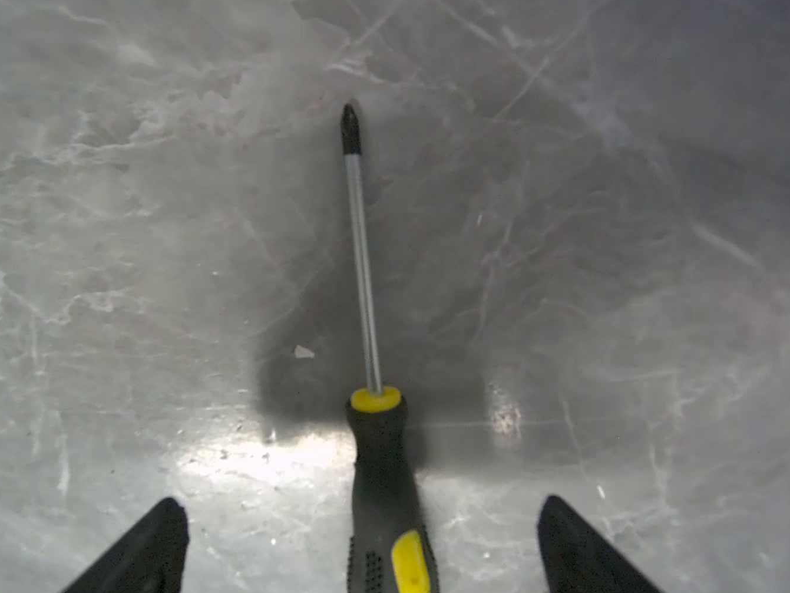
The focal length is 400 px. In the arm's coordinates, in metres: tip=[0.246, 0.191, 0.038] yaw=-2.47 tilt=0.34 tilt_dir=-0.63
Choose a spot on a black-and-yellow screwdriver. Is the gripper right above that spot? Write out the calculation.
Black-and-yellow screwdriver: at (393, 571)
Spot straight below the gripper: (352, 477)
Gap right in the picture: about 0.011 m
Gap up in the picture: about -0.019 m
Picture right, in the arm's axes = (cos(yaw), sin(yaw)) = (cos(-2.47), sin(-2.47)) = (-0.783, -0.622)
Picture up, in the arm's axes = (-sin(yaw), cos(yaw)) = (0.622, -0.783)
Move = gap right * picture right + gap up * picture up = 0.011 * (-0.783, -0.622) + (-0.019) * (0.622, -0.783) = (-0.020, 0.008) m
New position = tip + move = (0.246, 0.191) + (-0.020, 0.008) = (0.226, 0.199) m
Length of the move = sqrt((-0.020)^2 + 0.008^2) = 0.022 m
Lined up (within 0.02 m)? 0.022 >= 0.02, so no
